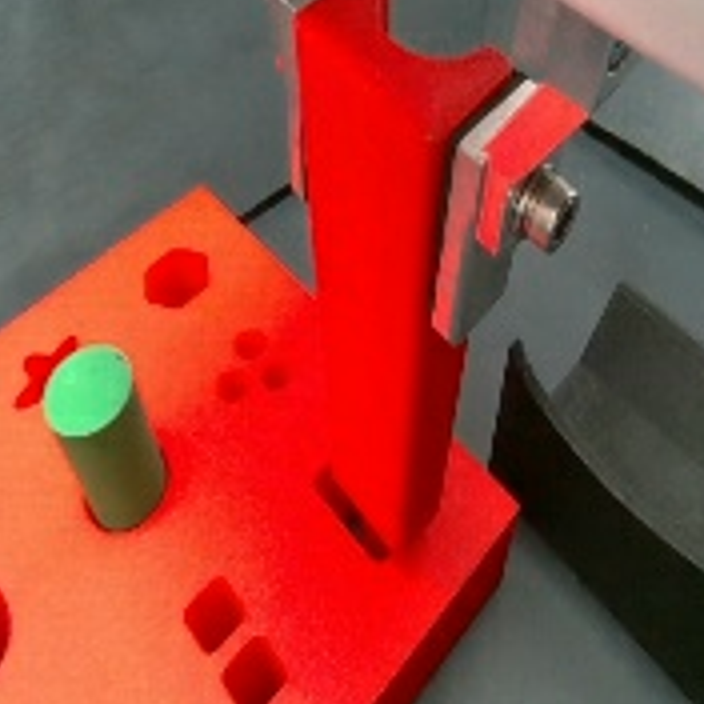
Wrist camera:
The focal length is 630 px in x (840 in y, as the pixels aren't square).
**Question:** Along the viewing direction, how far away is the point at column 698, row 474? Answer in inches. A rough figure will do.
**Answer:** 12 inches

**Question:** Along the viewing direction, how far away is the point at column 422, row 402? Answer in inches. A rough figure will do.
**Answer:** 7 inches

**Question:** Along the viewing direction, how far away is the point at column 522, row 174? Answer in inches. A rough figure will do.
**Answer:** 4 inches

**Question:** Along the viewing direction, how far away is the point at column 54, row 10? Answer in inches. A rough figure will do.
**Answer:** 14 inches

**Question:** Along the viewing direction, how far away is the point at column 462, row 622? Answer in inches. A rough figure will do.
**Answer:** 11 inches

